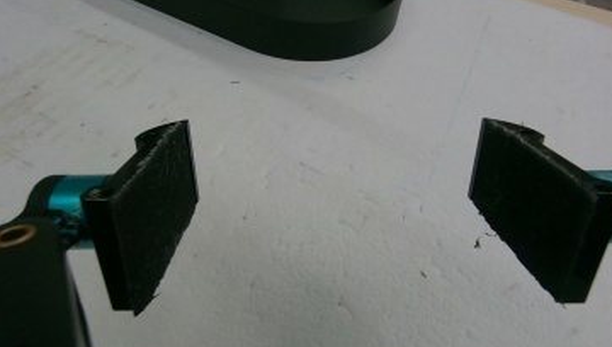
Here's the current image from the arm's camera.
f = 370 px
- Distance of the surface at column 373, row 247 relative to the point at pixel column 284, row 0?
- About 22.2 cm.
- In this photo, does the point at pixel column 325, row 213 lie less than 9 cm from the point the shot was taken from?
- No.
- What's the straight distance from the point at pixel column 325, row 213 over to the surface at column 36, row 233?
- About 12.9 cm.
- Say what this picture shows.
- Two black gripper fingers are held open above a scuffed white surface, with a smooth black rounded object at the top.
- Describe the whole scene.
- A gripper's two dark, rough-faced fingers come in from the left and right, with teal parts behind them. Between them is an empty stretch of white surface with scuffs and small dark specks. A black object with a rounded end is partly visible at the top edge.
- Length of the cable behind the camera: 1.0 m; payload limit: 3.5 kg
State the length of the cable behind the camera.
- 1.0 m
